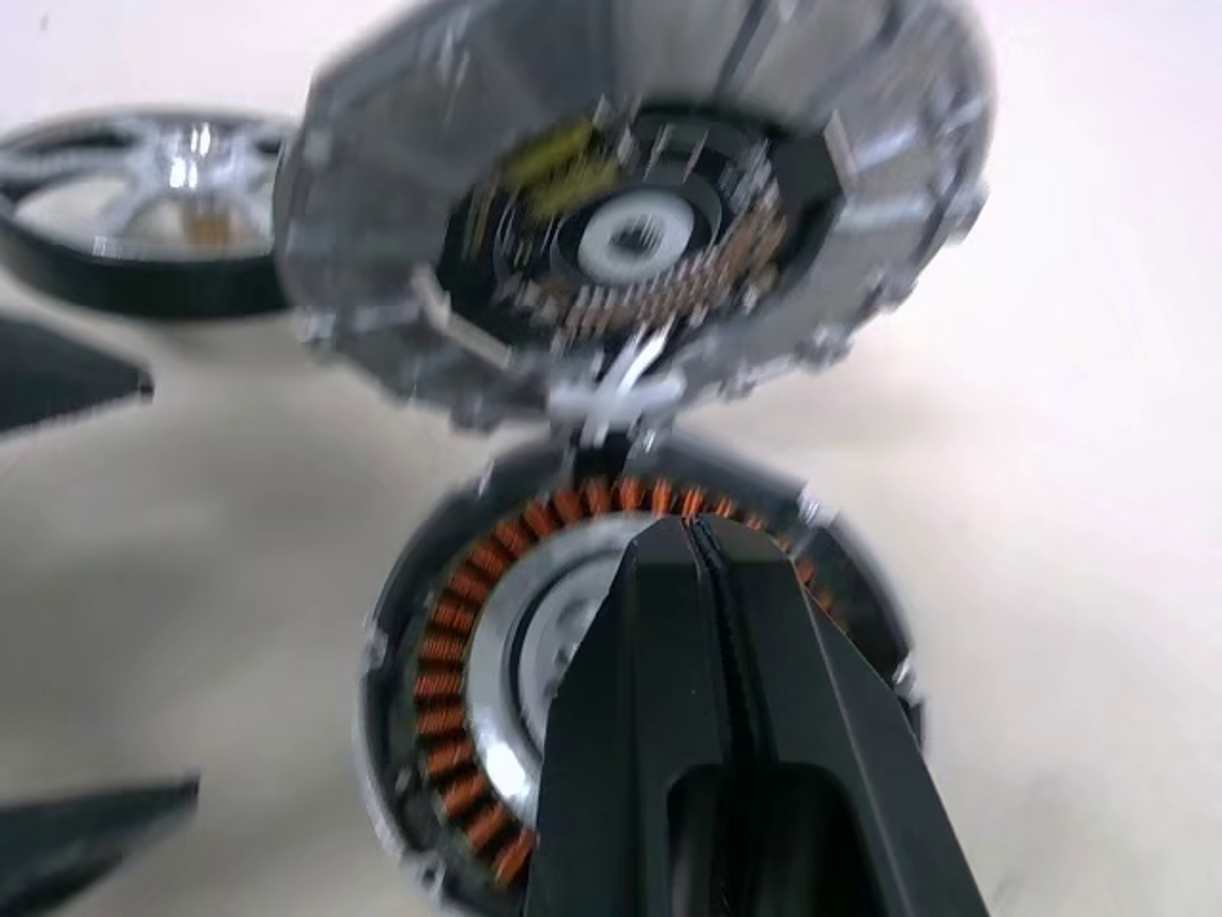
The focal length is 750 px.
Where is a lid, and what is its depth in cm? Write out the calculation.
Location: (631, 211)
Endpoints: (275, 221), (970, 221)
Size in the image = 970 - 275 = 695 px
Actual size: about 9.3 cm
Depth = focal length * actual size / size in the image = 750 * 9.3 / 695 = 10.0 cm
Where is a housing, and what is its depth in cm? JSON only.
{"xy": [476, 631], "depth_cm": 13.2}
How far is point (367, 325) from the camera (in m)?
0.10
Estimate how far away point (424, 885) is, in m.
0.11
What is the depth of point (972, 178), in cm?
10.0
